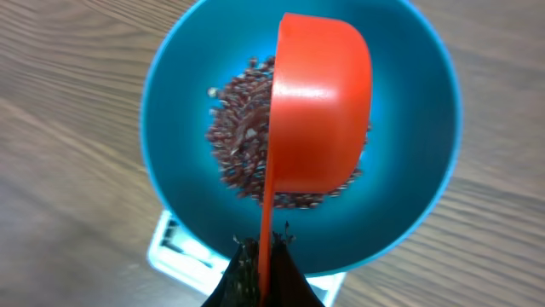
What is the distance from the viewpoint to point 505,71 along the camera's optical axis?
0.232 metres

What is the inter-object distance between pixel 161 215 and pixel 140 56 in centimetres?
15.6

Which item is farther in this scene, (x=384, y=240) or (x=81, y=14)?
(x=81, y=14)

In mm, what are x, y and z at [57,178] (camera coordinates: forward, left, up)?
(269, 209, -26)

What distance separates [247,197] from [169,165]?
5.7cm

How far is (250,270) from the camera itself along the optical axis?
0.226ft

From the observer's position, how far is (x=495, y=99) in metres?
0.230

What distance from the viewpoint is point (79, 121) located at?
0.272 m

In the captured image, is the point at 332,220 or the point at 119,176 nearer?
the point at 332,220

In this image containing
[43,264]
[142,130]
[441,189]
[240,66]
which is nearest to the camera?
[441,189]

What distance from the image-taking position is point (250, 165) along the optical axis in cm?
19.3

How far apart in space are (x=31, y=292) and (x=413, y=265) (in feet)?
1.136

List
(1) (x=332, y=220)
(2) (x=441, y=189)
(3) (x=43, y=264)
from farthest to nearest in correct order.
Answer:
(3) (x=43, y=264) → (1) (x=332, y=220) → (2) (x=441, y=189)

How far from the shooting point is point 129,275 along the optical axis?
0.819 feet

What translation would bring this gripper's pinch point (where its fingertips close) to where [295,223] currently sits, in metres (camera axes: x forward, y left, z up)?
(0.091, -0.017, -0.013)

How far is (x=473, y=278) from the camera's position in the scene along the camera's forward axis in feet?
0.714

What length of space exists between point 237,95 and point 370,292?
19.1 cm

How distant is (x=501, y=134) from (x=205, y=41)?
0.801 ft

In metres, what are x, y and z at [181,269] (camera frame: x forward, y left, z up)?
(0.229, 0.074, -0.098)

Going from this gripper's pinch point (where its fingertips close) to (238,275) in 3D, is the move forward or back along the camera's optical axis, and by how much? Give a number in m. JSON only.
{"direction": "back", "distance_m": 0.028}

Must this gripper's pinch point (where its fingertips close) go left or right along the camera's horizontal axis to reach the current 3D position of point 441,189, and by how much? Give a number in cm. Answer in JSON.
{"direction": "right", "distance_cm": 8.1}

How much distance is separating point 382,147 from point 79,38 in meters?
0.311

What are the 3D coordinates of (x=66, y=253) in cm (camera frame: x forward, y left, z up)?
(25.9, 19.2, -9.6)

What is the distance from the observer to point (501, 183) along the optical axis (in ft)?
0.730

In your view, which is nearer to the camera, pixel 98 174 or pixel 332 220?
pixel 332 220

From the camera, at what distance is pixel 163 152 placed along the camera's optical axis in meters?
0.161

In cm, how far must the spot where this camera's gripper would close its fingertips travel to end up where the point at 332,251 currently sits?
6.5
